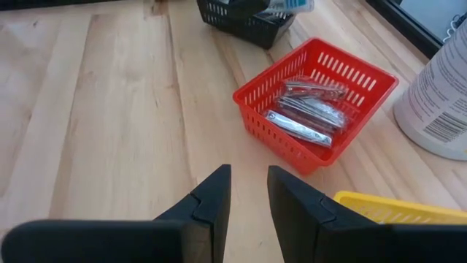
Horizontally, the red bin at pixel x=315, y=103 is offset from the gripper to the right.
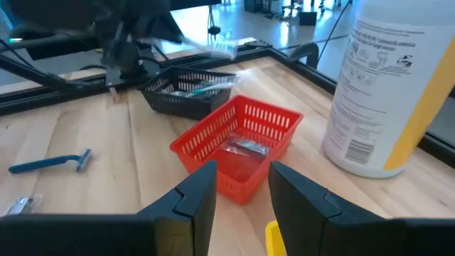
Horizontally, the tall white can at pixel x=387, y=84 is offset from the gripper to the right.
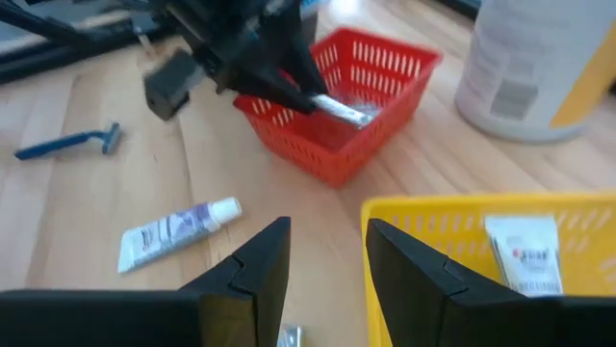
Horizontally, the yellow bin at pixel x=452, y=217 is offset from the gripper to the right.
